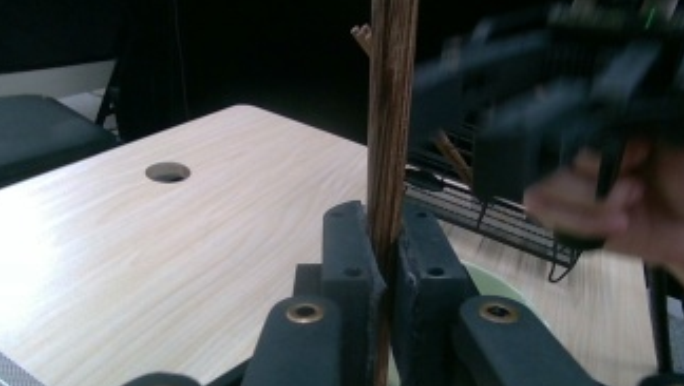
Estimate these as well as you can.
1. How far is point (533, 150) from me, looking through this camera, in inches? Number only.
5.0
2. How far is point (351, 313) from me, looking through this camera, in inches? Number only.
3.0
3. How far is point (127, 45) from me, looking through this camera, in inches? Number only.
39.7
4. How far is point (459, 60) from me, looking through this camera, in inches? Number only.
7.3
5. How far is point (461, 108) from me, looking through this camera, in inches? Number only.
7.2
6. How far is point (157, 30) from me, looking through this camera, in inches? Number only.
55.0
